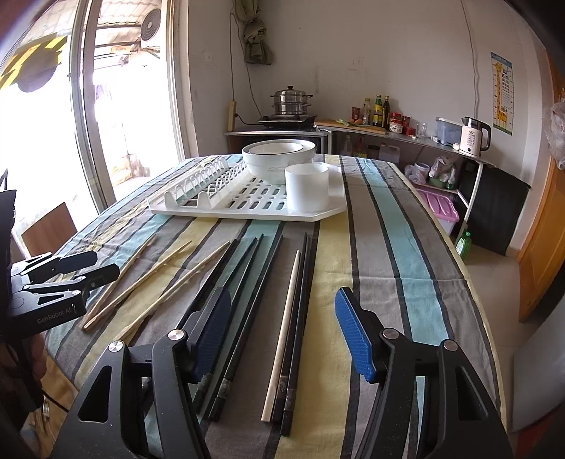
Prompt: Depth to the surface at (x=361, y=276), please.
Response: 23 cm from the camera.

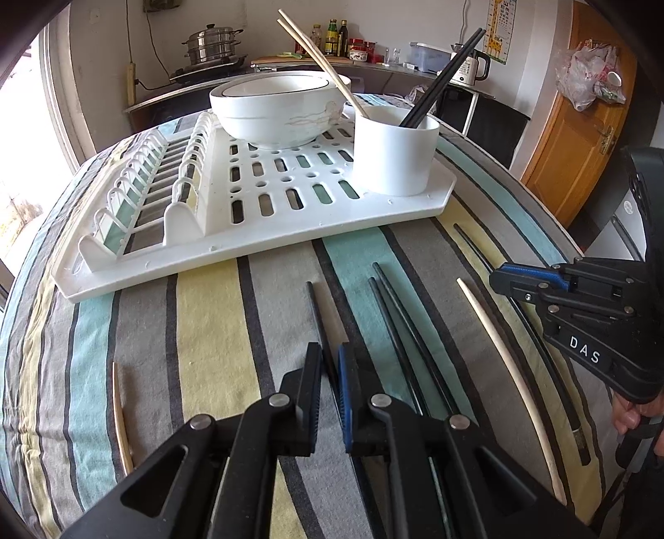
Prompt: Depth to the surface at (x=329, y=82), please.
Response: 21 cm from the camera.

